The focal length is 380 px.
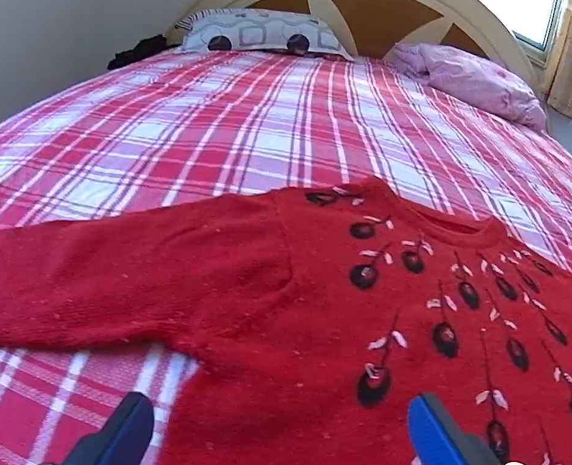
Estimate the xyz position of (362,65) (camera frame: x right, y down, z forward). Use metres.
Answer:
(0.285, -0.640, 1.288)

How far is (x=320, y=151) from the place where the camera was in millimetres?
450

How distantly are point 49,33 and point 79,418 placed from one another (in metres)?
1.835

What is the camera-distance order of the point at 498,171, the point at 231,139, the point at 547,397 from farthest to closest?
the point at 498,171, the point at 231,139, the point at 547,397

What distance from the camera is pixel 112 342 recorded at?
0.186 metres

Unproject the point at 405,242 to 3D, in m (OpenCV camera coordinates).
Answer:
(0.104, 0.007, 0.313)

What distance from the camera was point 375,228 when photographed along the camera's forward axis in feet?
1.055

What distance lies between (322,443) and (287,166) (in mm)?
307

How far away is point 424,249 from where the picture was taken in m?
0.311

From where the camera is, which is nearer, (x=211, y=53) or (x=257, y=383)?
(x=257, y=383)

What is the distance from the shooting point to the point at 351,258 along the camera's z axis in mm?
281

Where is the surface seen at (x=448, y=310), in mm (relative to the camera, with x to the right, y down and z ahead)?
(120, 53, 251)

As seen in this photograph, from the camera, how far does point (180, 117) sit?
0.520 meters

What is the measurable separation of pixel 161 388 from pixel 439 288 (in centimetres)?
21.2

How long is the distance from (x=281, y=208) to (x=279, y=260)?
71 mm

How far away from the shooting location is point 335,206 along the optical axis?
340 millimetres

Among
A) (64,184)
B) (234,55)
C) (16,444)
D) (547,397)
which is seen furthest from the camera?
(234,55)

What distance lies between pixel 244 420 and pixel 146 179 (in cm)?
27.5

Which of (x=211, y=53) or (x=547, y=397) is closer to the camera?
(x=547, y=397)

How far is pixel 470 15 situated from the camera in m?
1.363

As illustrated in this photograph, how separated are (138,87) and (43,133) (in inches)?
10.89

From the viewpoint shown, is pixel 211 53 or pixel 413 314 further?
pixel 211 53

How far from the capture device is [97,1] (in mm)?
1540
